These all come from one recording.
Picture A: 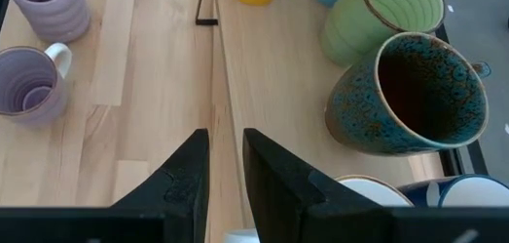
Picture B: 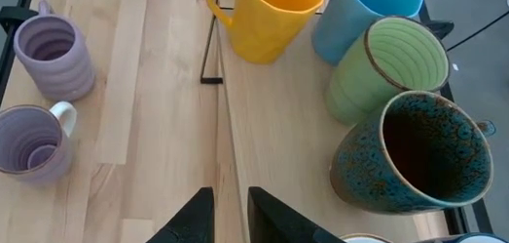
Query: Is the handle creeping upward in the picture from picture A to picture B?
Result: no
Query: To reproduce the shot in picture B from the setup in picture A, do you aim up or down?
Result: up
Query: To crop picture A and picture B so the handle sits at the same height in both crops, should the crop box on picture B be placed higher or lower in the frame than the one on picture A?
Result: lower
